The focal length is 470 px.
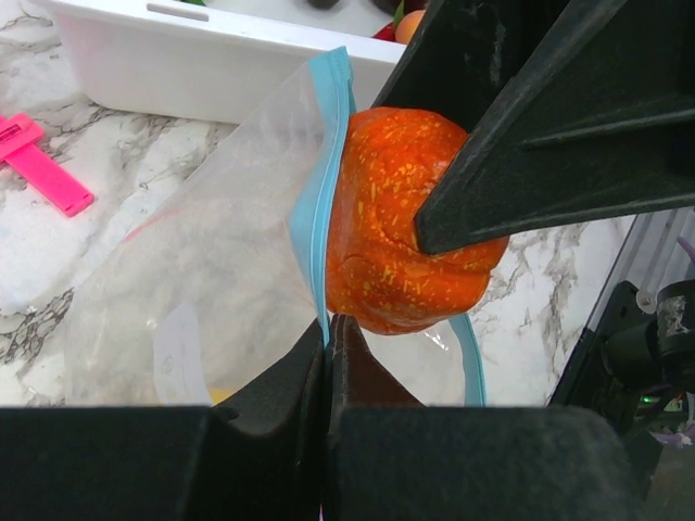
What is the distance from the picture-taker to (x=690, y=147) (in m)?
0.121

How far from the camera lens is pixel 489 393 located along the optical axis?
1.435 feet

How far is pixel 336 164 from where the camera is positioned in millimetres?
148

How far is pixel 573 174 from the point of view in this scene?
0.125 metres

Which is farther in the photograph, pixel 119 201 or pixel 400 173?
pixel 119 201

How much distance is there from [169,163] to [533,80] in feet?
1.241

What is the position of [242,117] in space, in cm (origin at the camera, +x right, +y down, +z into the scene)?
(-9.8, -13.4, 44.3)

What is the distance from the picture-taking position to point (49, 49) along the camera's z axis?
0.431 metres

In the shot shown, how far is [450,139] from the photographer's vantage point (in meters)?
0.143

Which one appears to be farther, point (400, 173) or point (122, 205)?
point (122, 205)

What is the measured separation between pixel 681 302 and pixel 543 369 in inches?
5.35

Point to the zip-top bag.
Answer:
[217,250]

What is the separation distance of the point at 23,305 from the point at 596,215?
1.244 ft

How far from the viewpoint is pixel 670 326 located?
0.402m

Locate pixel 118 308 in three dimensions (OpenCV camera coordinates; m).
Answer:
(-0.175, 0.037, 0.361)

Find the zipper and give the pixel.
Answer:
[308, 207]

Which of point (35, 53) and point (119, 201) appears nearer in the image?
point (119, 201)

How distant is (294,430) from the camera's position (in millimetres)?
62

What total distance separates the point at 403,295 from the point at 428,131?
0.166ft
